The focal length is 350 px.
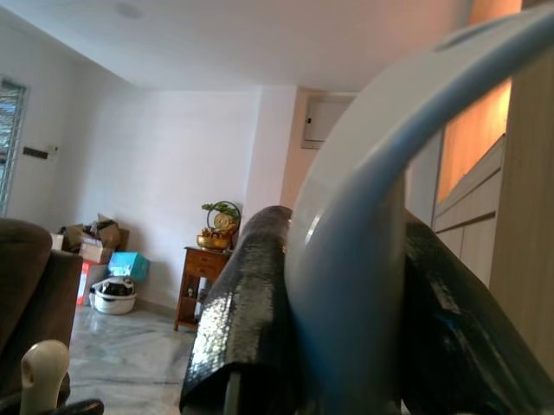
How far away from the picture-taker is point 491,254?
75.7 cm

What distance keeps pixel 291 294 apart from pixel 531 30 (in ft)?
0.20

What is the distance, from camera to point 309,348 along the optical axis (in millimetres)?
59

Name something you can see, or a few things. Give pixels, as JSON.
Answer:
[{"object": "dustpan handle", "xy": [363, 259]}]

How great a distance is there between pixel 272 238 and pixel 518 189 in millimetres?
862

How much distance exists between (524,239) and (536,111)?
0.28 meters

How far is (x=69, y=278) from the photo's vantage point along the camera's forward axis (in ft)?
3.34

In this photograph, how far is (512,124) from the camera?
760 millimetres

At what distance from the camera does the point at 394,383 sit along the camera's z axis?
62 millimetres

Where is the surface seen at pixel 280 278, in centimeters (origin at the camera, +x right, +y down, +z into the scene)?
(0.1, 1.4, 6.3)

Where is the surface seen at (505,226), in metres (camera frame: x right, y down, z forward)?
(0.493, 0.052, 0.751)

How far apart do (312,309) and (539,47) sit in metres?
0.06

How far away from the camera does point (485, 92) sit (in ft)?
0.20

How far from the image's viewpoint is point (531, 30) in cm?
5.9

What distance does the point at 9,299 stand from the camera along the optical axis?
87.7 centimetres
